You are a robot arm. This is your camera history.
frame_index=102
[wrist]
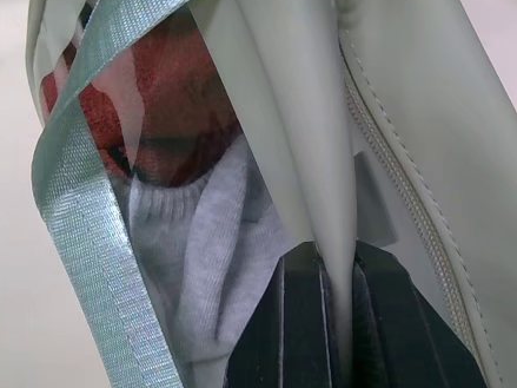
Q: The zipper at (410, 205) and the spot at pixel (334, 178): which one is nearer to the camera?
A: The spot at pixel (334, 178) is nearer.
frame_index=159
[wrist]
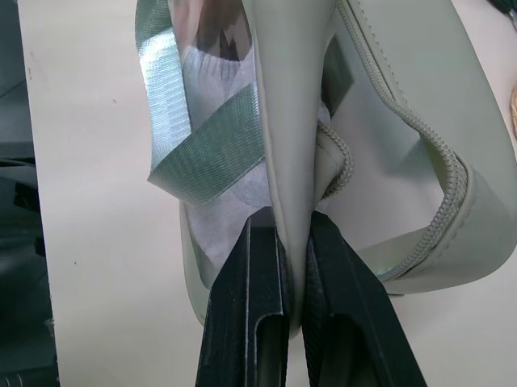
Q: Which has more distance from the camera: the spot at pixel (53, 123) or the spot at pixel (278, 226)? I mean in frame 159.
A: The spot at pixel (53, 123) is farther.
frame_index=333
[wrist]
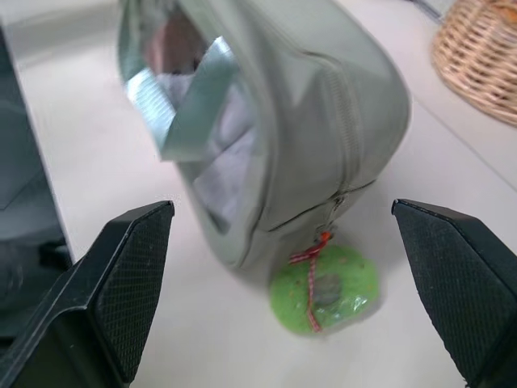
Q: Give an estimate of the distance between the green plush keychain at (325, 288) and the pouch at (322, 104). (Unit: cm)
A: The distance is about 14.3 centimetres.
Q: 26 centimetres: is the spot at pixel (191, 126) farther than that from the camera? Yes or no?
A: no
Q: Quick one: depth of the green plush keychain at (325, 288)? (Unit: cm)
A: That's 23.2 centimetres.
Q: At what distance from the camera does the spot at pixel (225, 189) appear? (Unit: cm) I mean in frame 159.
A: Somewhere near 11.8 centimetres.
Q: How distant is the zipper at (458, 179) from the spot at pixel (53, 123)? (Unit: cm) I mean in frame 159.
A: About 24.0 centimetres.
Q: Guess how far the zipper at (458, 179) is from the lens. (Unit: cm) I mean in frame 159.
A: Roughly 7.5 centimetres from the viewpoint.
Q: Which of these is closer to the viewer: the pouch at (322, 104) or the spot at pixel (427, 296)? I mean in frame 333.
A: Looks like the spot at pixel (427, 296).
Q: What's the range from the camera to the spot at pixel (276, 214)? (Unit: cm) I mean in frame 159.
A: Around 7.1 centimetres.
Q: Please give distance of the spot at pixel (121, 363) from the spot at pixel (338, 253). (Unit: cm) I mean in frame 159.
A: About 17.5 centimetres apart.
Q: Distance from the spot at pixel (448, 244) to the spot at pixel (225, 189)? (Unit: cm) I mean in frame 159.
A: The distance is about 7.2 centimetres.
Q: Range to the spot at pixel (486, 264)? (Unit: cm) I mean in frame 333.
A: Its depth is about 6.3 centimetres.
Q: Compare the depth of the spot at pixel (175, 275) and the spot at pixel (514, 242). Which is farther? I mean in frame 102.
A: The spot at pixel (175, 275) is more distant.
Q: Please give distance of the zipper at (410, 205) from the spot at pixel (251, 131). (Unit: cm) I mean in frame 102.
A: I get 3.8 centimetres.
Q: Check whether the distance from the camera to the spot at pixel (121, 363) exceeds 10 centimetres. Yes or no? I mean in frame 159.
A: yes
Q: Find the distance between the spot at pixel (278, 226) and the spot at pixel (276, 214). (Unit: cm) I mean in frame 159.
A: That's roughly 0.3 centimetres.
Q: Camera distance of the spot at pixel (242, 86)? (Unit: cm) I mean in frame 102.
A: The spot at pixel (242, 86) sits about 10.0 centimetres away.
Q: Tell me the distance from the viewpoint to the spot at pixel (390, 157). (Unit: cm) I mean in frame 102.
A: I'd estimate 10.1 centimetres.
